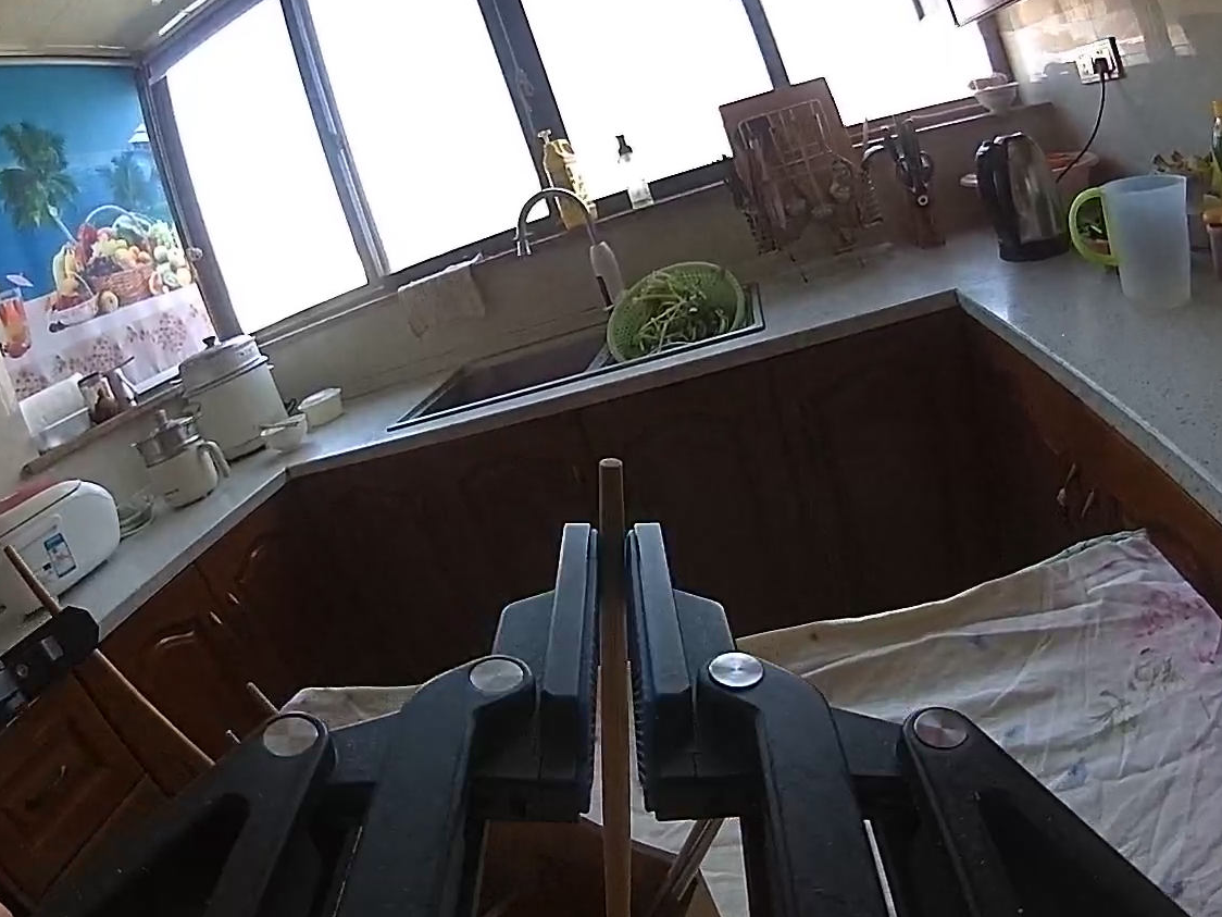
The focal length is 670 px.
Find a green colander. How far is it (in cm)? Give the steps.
Pixel: (664, 307)
Edge pixels: (608, 324), (742, 288)
Span in the image = √((742 - 608)² + (324 - 288)²) = 139 px
Physical span ≈ 30.4 cm
Depth = focal length · physical span / span in the image = 670 · 30.4 / 139 = 146.5 cm
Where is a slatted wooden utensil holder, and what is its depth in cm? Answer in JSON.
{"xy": [562, 891], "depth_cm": 21.1}
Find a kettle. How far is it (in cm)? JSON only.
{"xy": [1014, 180], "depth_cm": 98.1}
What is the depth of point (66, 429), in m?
1.304
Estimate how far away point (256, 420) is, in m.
1.600
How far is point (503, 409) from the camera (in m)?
1.238
